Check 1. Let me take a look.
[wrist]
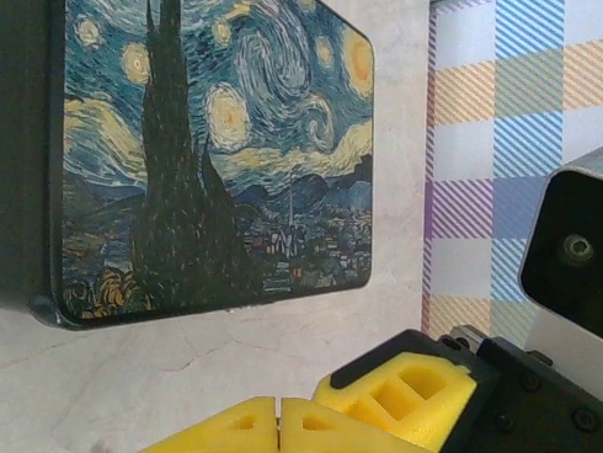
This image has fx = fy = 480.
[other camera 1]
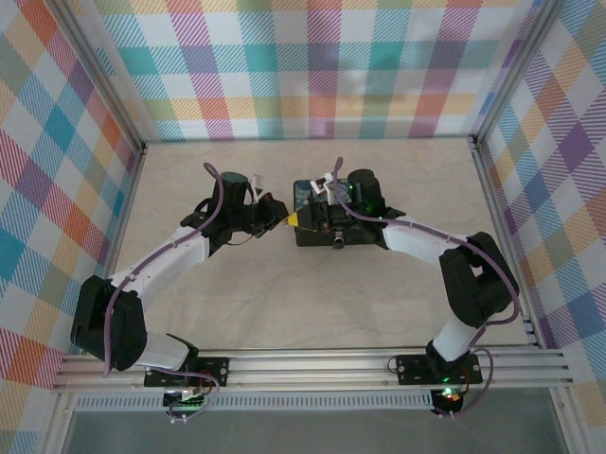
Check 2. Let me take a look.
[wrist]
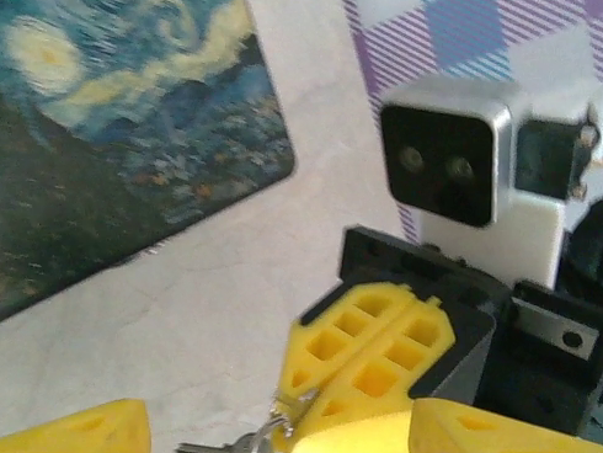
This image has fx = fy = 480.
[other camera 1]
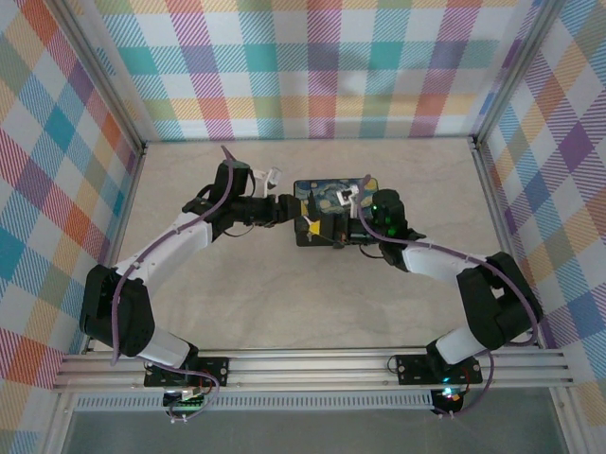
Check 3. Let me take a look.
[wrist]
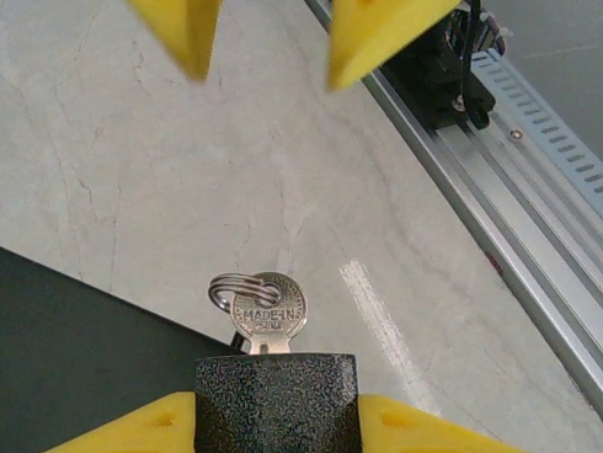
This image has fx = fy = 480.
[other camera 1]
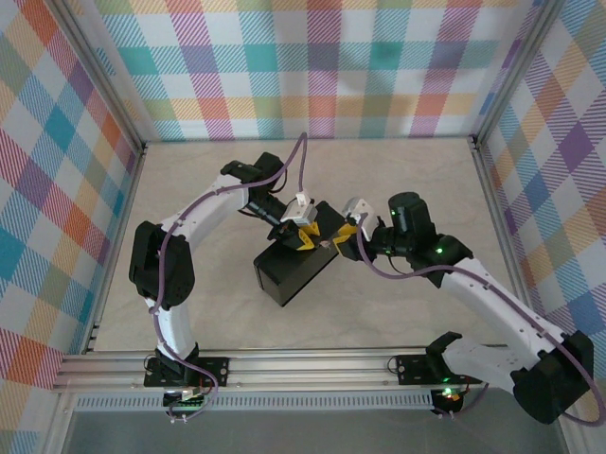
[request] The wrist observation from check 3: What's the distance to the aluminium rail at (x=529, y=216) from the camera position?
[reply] 365 millimeters
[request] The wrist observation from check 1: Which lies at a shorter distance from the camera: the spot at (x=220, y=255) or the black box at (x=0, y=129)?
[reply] the black box at (x=0, y=129)
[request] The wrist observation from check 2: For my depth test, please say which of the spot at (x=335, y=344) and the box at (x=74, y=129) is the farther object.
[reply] the box at (x=74, y=129)
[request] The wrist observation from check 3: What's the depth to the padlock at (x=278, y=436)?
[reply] 80 millimeters
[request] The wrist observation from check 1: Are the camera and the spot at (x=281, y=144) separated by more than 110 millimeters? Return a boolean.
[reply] true
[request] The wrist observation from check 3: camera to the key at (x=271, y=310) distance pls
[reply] 103 millimeters
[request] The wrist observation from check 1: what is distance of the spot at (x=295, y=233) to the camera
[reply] 272 millimeters
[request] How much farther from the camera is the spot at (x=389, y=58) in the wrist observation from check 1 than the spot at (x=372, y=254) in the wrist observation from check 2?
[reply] 400 millimeters
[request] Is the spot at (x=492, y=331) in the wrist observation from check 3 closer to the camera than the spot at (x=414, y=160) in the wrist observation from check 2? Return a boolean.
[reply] false
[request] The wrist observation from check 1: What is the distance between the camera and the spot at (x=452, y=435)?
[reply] 139 millimeters
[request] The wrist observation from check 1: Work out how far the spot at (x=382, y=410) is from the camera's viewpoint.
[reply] 120 millimeters
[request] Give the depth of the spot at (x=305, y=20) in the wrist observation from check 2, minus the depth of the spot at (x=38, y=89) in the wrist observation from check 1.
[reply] 395 millimeters
